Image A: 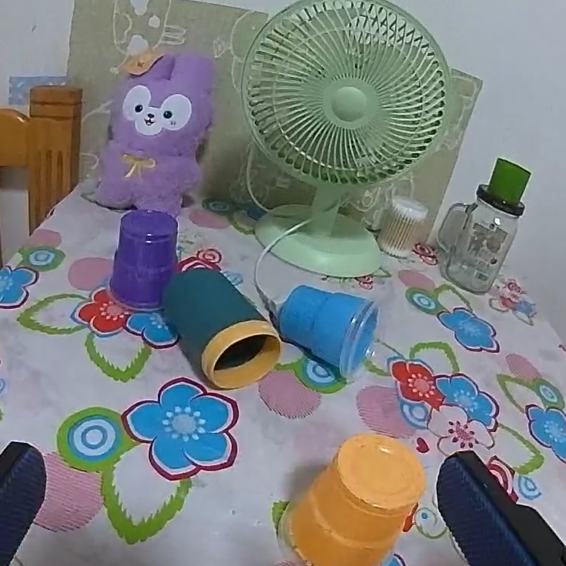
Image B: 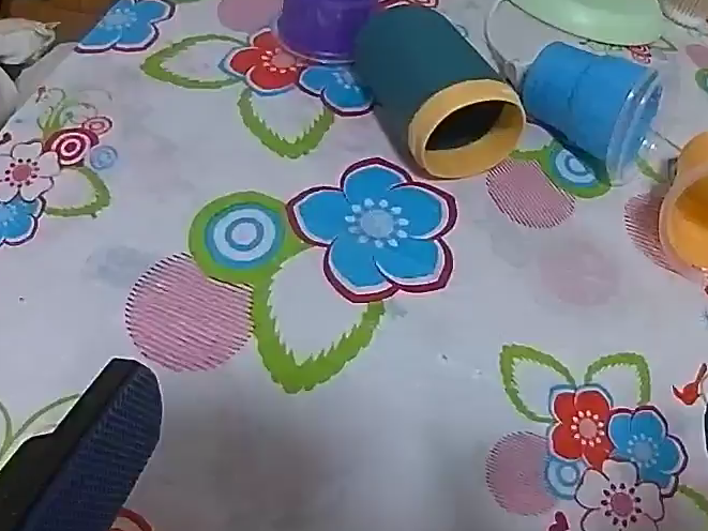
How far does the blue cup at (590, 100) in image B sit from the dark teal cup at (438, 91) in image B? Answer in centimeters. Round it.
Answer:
It comes to 10 cm.
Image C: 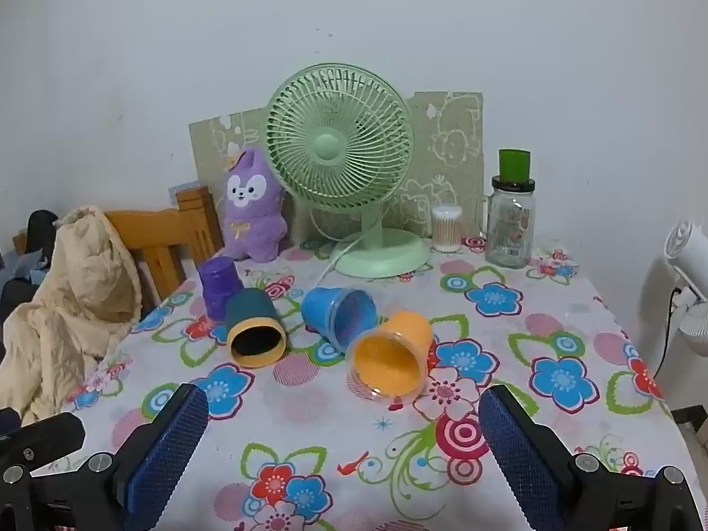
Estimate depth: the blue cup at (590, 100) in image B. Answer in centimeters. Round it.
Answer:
I'd estimate 38 cm.
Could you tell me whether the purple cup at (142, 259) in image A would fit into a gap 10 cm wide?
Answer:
Yes
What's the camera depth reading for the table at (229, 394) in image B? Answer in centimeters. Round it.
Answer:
That's 25 cm.
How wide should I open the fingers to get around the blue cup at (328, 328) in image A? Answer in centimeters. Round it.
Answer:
That'd be about 7 cm.
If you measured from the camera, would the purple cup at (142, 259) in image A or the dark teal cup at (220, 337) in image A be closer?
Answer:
The dark teal cup is in front.
